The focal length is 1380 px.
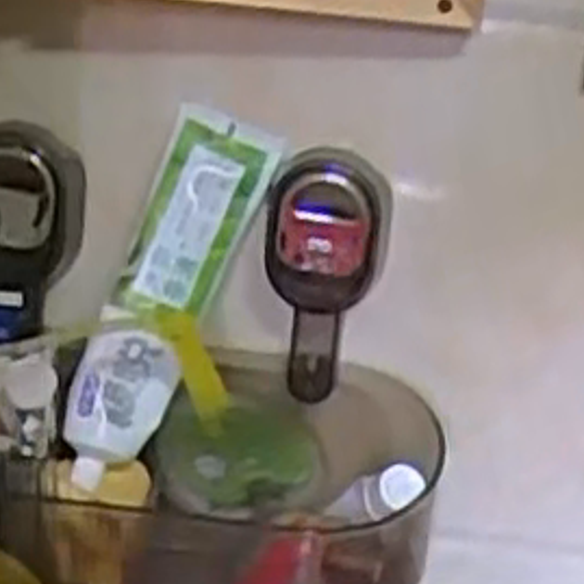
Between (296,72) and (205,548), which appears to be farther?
(205,548)

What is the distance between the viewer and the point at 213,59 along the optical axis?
70.9cm

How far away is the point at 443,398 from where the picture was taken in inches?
29.63

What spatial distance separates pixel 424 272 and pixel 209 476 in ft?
0.533

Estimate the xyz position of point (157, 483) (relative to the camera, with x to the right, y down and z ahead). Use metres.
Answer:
(-0.073, 0.104, 0.753)

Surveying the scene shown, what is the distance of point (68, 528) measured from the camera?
68.9cm

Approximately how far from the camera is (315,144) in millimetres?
728

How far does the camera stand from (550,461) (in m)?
0.759

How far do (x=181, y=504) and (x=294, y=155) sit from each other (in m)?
0.206

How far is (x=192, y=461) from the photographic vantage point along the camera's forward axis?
746mm

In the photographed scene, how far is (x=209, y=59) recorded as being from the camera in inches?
27.90

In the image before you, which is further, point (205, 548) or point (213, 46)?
point (205, 548)

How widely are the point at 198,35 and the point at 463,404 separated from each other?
241 mm

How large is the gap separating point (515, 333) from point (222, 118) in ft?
0.633

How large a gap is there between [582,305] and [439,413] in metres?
0.099

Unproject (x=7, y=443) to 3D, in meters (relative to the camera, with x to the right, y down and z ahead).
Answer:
(-0.144, 0.078, 0.715)

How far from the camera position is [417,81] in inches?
27.30

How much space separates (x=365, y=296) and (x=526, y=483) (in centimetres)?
14.4

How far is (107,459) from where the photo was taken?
2.348ft

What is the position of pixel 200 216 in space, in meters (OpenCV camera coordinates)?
(-0.047, -0.039, 0.721)
